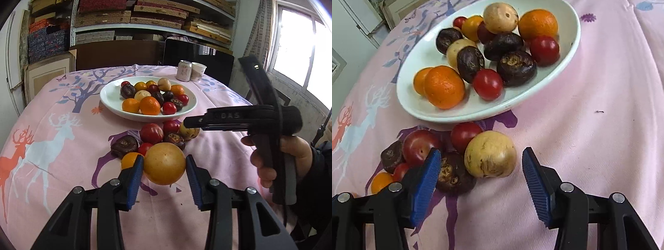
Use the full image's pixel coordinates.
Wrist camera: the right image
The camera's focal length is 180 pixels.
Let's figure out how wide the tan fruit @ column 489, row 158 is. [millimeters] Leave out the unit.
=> 40
